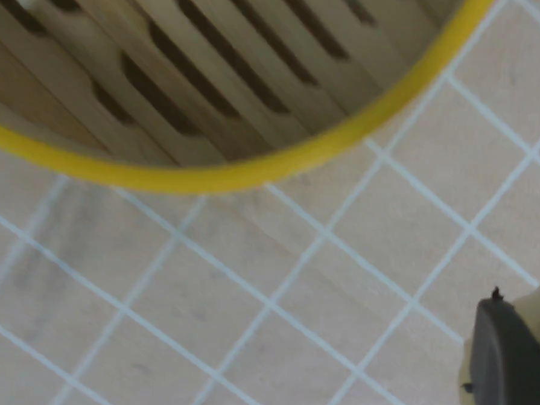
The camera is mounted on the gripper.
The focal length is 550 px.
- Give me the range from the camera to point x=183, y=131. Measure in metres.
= 0.217
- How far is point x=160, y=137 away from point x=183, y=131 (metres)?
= 0.009
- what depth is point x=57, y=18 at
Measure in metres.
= 0.206
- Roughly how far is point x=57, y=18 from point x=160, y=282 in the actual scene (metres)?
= 0.110
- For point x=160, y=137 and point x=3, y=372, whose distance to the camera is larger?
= point x=3, y=372
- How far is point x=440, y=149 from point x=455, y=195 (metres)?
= 0.021
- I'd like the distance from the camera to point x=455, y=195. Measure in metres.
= 0.228
